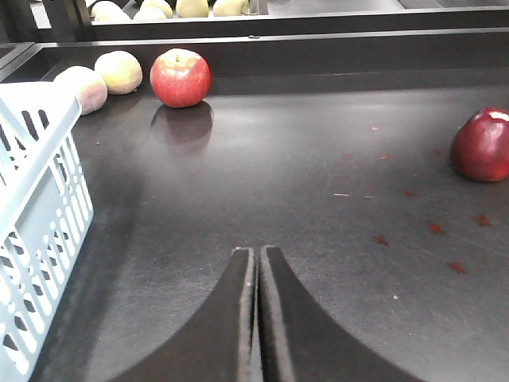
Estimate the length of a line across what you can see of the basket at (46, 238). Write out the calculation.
Physical size: about 24.6 cm
Edges: (46, 82), (46, 336)
Size in pixels = 336 - 82 = 254 px
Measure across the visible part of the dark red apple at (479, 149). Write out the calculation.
Physical size: about 8.4 cm
Edges: (479, 111), (479, 181)
Size in pixels = 181 - 111 = 70 px
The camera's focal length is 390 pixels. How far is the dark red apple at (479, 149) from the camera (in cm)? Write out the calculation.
Distance = focal length * physical size / size in pixels = 390 * 8.4 / 70 = 46.8 cm
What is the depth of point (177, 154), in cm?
57.9
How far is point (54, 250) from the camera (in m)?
0.360
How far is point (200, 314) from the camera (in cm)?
8.1
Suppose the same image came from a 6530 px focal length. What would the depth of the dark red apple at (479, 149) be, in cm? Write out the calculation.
Distance = focal length * physical size / size in pixels = 6530 * 8.4 / 70 = 783.6 cm
